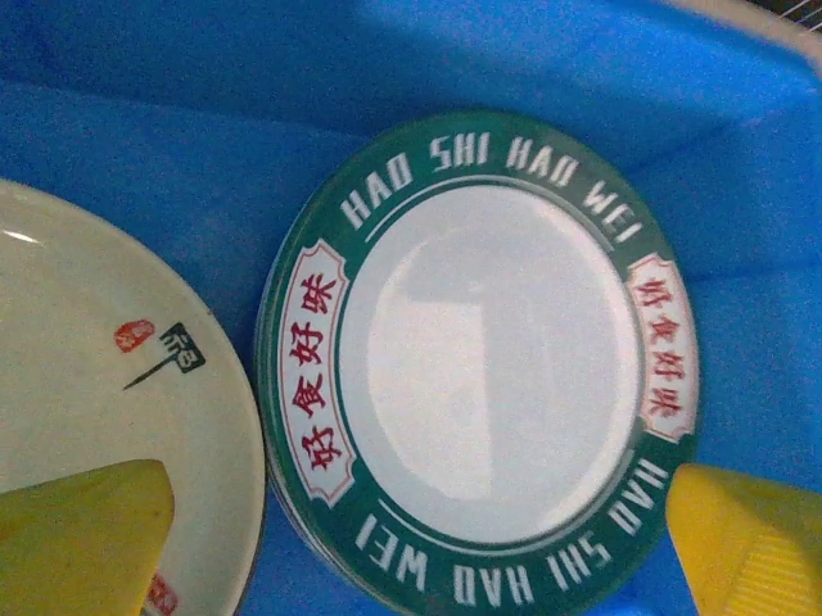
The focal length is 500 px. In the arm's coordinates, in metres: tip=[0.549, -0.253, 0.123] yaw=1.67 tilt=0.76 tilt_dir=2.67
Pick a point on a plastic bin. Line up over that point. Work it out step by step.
Plastic bin: at (189, 121)
Going straight down, the gripper lands at: (322, 448)
Offset right in the picture ≈ -0.042 m
Offset up in the picture ≈ 0.109 m
Picture right, in the arm's axes = (cos(yaw), sin(yaw)) = (cos(1.67), sin(1.67)) = (-0.099, 0.995)
Picture up, in the arm's axes = (-sin(yaw), cos(yaw)) = (-0.995, -0.099)
Move = offset right · picture right + offset up · picture up = -0.042 · (-0.099, 0.995) + 0.109 · (-0.995, -0.099) = (-0.104, -0.053) m
New position = tip + move = (0.549, -0.253) + (-0.104, -0.053) = (0.445, -0.306) m
Distance to move = √((-0.104)² + (-0.053)²) = 0.117 m
Lined up already (within 0.02 m)? 0.117 ≥ 0.02, so no
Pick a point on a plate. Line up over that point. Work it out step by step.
Plate: at (478, 362)
Going straight down, the gripper lands at: (322, 448)
Offset right in the picture ≈ 0.069 m
Offset up in the picture ≈ 0.027 m
Picture right, in the arm's axes = (cos(yaw), sin(yaw)) = (cos(1.67), sin(1.67)) = (-0.099, 0.995)
Picture up, in the arm's axes = (-sin(yaw), cos(yaw)) = (-0.995, -0.099)
Move = offset right · picture right + offset up · picture up = 0.069 · (-0.099, 0.995) + 0.027 · (-0.995, -0.099) = (-0.034, 0.066) m
New position = tip + move = (0.549, -0.253) + (-0.034, 0.066) = (0.515, -0.187) m
Distance to move = √((-0.034)² + 0.066²) = 0.074 m
Lined up already (within 0.02 m)? 0.074 ≥ 0.02, so no
